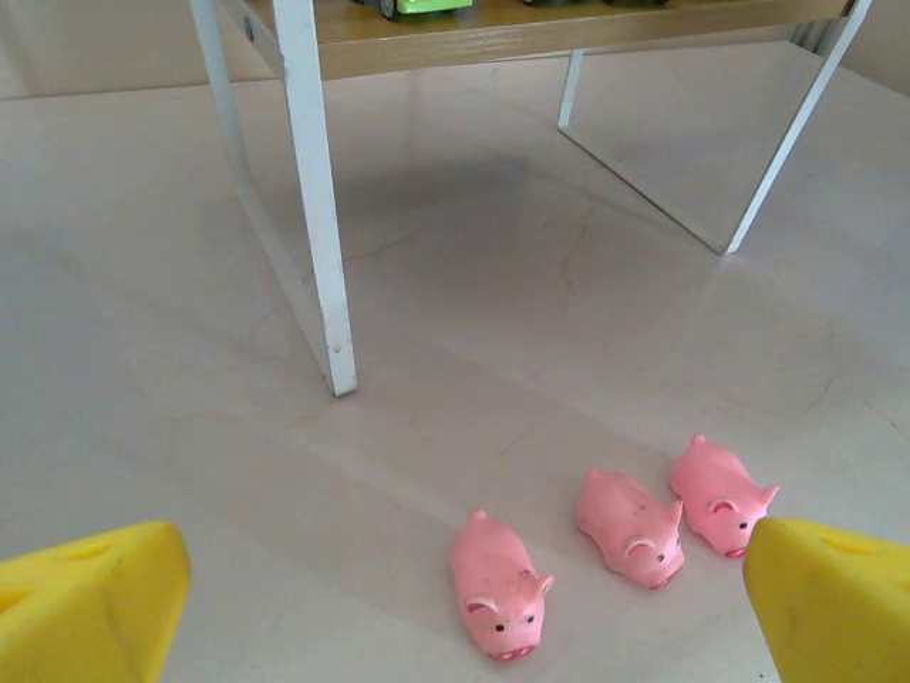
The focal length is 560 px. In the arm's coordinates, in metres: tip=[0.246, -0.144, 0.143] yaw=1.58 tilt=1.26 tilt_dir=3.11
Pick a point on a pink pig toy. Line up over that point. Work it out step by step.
Pink pig toy: pixel (501, 589)
Going straight down, the gripper lands: below the image
Offset right in the image: about 0.023 m
Offset up in the image: about 0.036 m
Image right, in the arm's axes = (cos(yaw), sin(yaw)) = (cos(1.58), sin(1.58)) = (-0.009, 1.000)
Image up, in the arm's axes = (-sin(yaw), cos(yaw)) = (-1.000, -0.009)
Move = offset right * image right + offset up * image up = 0.023 * (-0.009, 1.000) + 0.036 * (-1.000, -0.009) = (-0.036, 0.023) m
Goal = tip + move = (0.246, -0.144) + (-0.036, 0.023) = (0.210, -0.121) m
Length of the move = sqrt((-0.036)^2 + 0.023^2) = 0.043 m
Already lined up (within 0.02 m)? 0.043 >= 0.02, so no
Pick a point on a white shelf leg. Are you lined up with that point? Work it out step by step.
White shelf leg: pixel (750, 209)
Going straight down, the gripper lands: below the image
Offset right in the image: about 0.198 m
Offset up in the image: about 0.274 m
Image right, in the arm's axes = (cos(yaw), sin(yaw)) = (cos(1.58), sin(1.58)) = (-0.009, 1.000)
Image up, in the arm's axes = (-sin(yaw), cos(yaw)) = (-1.000, -0.009)
Move = offset right * image right + offset up * image up = 0.198 * (-0.009, 1.000) + 0.274 * (-1.000, -0.009) = (-0.276, 0.196) m
Goal = tip + move = (0.246, -0.144) + (-0.276, 0.196) = (-0.030, 0.052) m
Length of the move = sqrt((-0.276)^2 + 0.196^2) = 0.339 m
Lined up (within 0.02 m)? 0.339 >= 0.02, so no
